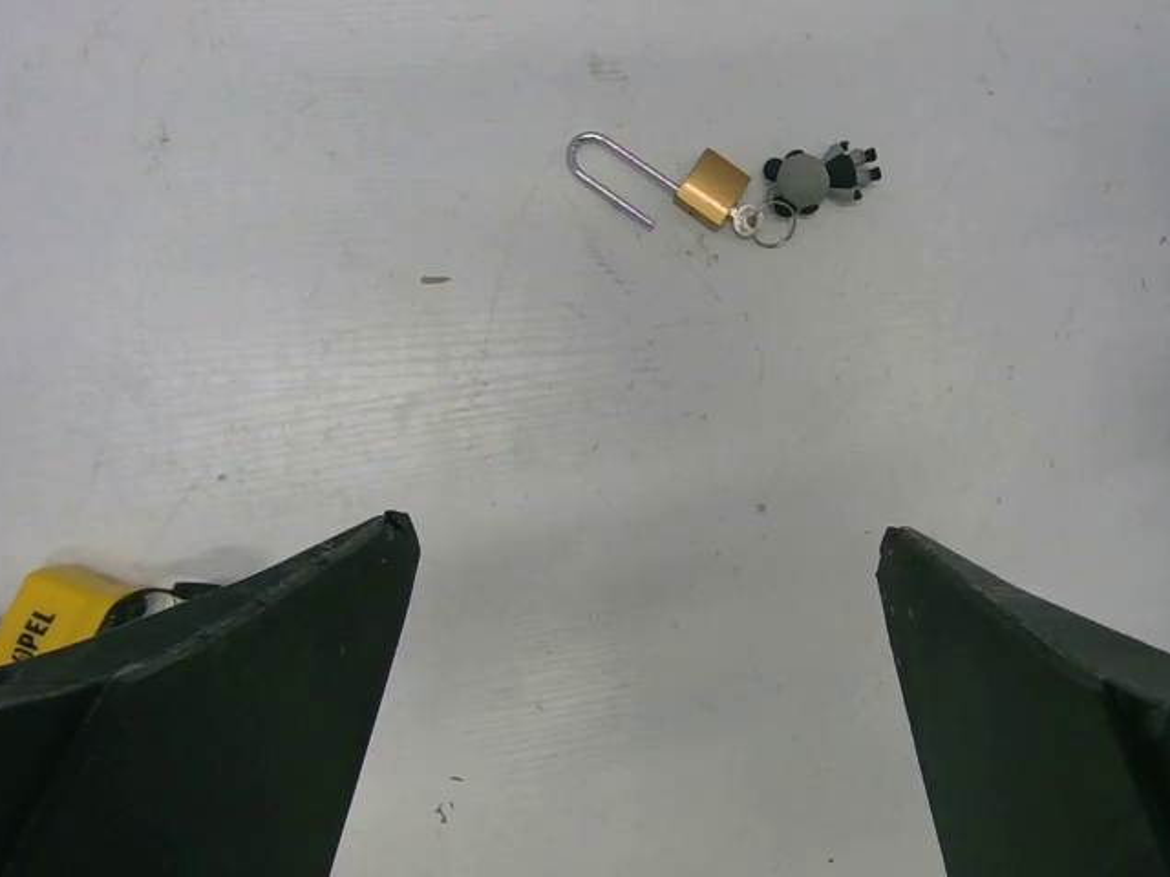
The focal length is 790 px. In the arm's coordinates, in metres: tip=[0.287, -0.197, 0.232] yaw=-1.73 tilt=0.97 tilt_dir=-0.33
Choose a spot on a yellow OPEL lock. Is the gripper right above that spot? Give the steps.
Yellow OPEL lock: at (50, 612)
Spot straight below the gripper: (546, 511)
Gap right in the image ≈ -0.188 m
Gap up in the image ≈ -0.039 m
Image right, in the arm's axes = (cos(yaw), sin(yaw)) = (cos(-1.73), sin(-1.73)) = (-0.159, -0.987)
Image up, in the arm's axes = (-sin(yaw), cos(yaw)) = (0.987, -0.159)
Move = gap right · image right + gap up · image up = -0.188 · (-0.159, -0.987) + (-0.039) · (0.987, -0.159) = (-0.009, 0.192) m
New position = tip + move = (0.287, -0.197) + (-0.009, 0.192) = (0.278, -0.005) m
Length of the move = √((-0.009)² + 0.192²) = 0.192 m
Lined up (within 0.02 m)? 0.192 ≥ 0.02, so no
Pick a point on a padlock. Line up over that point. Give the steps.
Padlock: at (713, 187)
Spot straight below the gripper: (546, 511)
Gap right in the image ≈ 0.074 m
Gap up in the image ≈ 0.154 m
Image right, in the arm's axes = (cos(yaw), sin(yaw)) = (cos(-1.73), sin(-1.73)) = (-0.159, -0.987)
Image up, in the arm's axes = (-sin(yaw), cos(yaw)) = (0.987, -0.159)
Move = gap right · image right + gap up · image up = 0.074 · (-0.159, -0.987) + 0.154 · (0.987, -0.159) = (0.140, -0.098) m
New position = tip + move = (0.287, -0.197) + (0.140, -0.098) = (0.427, -0.295) m
Length of the move = √(0.140² + (-0.098)²) = 0.171 m
Lined up before moving (within 0.02 m)? 0.171 ≥ 0.02, so no
